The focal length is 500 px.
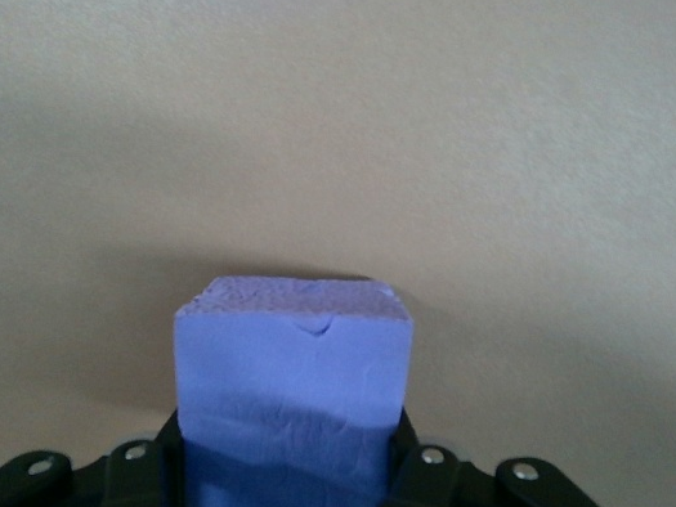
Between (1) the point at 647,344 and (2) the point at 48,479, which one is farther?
(1) the point at 647,344

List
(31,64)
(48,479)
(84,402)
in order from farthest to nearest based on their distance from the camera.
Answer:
(84,402) → (31,64) → (48,479)

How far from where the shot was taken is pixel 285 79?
165mm

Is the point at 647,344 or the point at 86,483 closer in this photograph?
the point at 86,483

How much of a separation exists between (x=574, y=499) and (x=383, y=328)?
52 mm

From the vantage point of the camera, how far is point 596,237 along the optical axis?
0.182 metres

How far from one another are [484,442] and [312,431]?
10.2 centimetres

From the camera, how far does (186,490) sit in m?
0.124

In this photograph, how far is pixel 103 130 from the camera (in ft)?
0.541

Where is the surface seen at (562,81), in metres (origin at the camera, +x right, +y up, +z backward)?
(0.076, 0.059, -0.169)

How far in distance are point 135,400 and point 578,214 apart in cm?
17.6

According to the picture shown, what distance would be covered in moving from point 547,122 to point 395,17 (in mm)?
63

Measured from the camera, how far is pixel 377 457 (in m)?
0.126

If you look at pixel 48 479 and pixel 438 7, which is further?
pixel 438 7

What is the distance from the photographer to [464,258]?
18.1 cm

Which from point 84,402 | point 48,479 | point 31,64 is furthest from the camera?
point 84,402

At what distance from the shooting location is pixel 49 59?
0.159m

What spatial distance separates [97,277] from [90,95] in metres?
0.063

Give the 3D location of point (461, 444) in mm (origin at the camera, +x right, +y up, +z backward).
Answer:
(48, -74, -197)

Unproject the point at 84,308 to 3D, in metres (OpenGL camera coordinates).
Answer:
(-0.092, -0.020, -0.178)

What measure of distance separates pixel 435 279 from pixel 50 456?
12.8cm

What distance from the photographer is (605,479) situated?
20.4cm

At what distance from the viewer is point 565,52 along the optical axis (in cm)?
16.7
